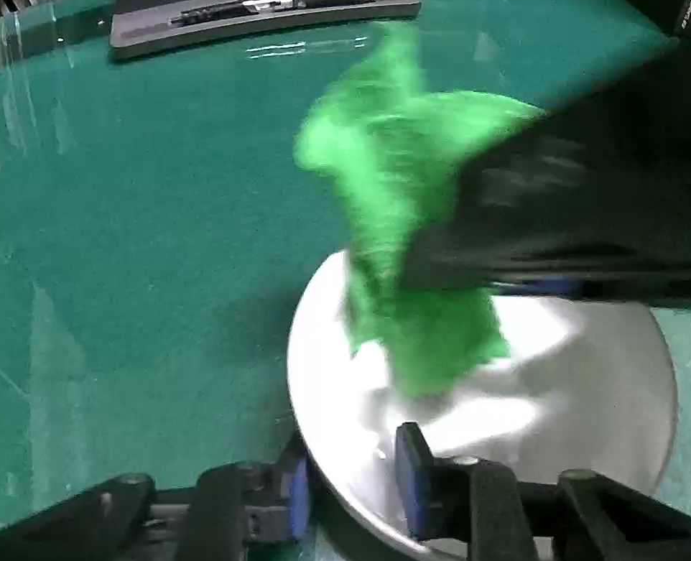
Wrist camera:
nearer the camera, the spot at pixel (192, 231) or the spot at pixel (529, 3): the spot at pixel (192, 231)
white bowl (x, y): (530, 413)
